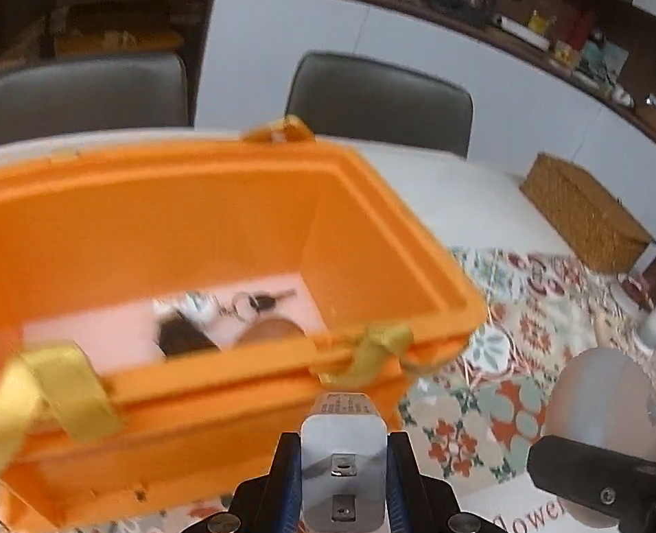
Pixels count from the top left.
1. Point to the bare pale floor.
not found
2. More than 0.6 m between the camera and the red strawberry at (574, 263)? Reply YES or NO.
not found
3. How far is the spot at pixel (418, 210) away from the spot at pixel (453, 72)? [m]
0.841 m
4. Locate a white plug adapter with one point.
(343, 477)
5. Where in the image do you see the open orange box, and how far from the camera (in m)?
(129, 258), 0.296 m
